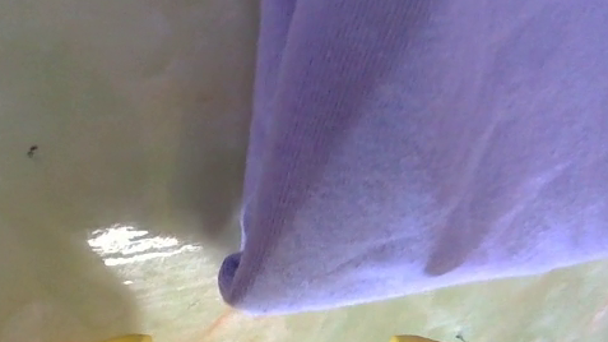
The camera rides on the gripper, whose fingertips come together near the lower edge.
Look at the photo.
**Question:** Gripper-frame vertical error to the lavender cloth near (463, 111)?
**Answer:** Up by 0.034 m

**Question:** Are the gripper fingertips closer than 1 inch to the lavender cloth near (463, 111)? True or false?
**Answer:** False

